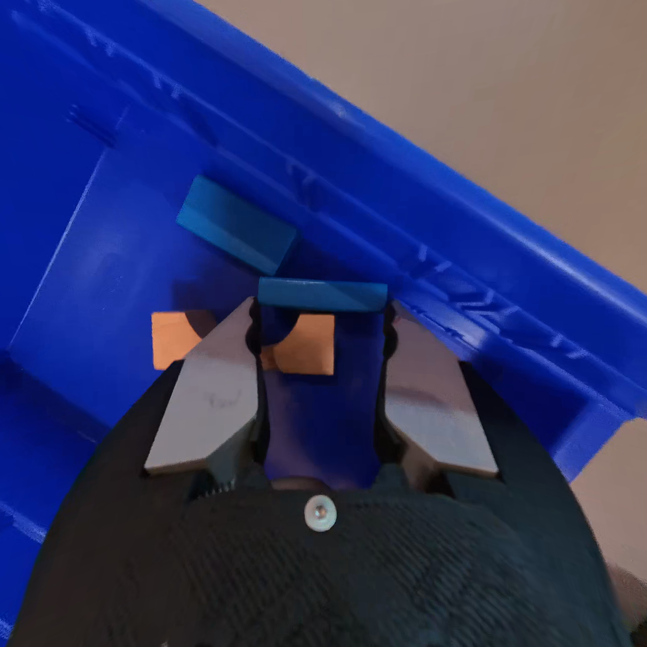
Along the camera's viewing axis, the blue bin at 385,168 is 5.8 cm out.
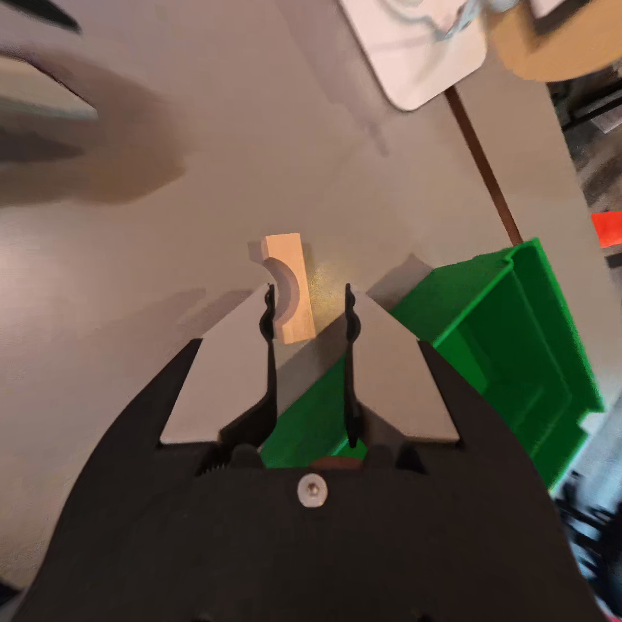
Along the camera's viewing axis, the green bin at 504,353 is 31.7 cm out.
